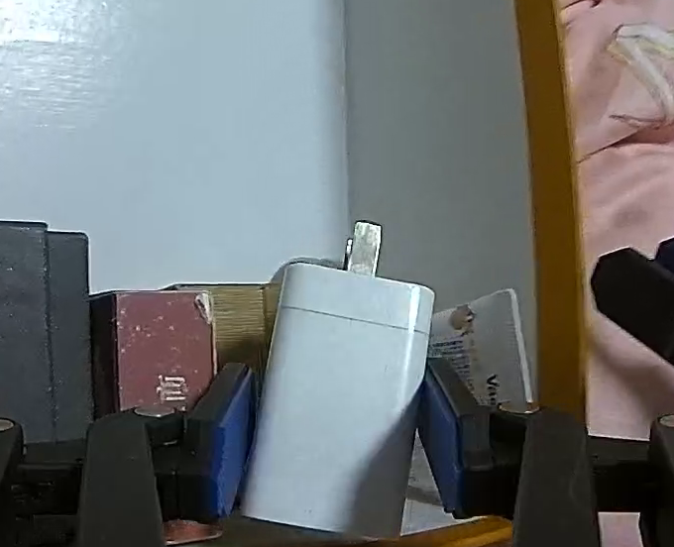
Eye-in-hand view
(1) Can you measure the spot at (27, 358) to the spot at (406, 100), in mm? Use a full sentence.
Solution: In the real scene, the spot at (27, 358) and the spot at (406, 100) are separated by 166 mm, point to point.
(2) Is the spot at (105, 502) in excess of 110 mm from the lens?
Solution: No
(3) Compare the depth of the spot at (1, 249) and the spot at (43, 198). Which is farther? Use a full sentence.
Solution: Given the spot at (1, 249) and the spot at (43, 198), the farther one from the lens is the spot at (43, 198).
